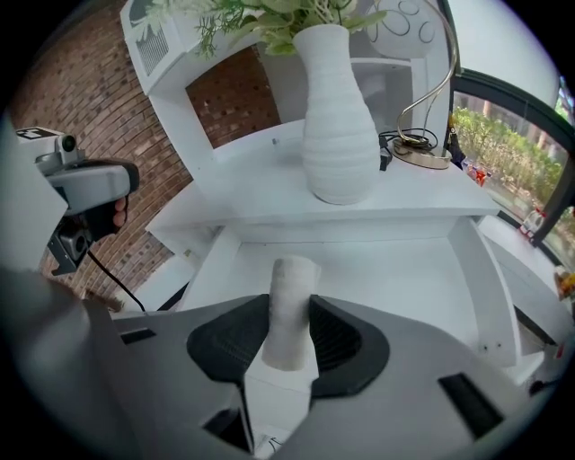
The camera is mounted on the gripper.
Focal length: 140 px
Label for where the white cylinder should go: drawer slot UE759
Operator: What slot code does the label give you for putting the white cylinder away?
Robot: UE759
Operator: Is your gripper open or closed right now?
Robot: Your question is about my gripper, and it is closed around a white cylindrical object.
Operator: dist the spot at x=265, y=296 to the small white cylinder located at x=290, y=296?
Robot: About 0.021m.
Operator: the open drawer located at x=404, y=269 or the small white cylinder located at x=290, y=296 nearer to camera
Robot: The small white cylinder.
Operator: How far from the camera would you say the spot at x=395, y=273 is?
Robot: About 0.205m.
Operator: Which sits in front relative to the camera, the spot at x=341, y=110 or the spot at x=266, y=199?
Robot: The spot at x=341, y=110.
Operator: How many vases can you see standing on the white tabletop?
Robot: There is one vase on the tabletop.
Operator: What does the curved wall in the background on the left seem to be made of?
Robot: Reddish-brown bricks
